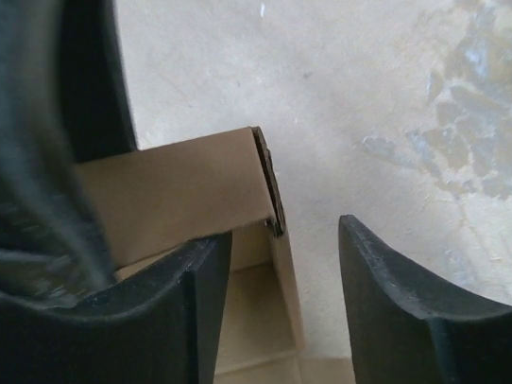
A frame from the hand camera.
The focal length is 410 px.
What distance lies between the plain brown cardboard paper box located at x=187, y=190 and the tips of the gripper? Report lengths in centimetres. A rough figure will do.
4 cm

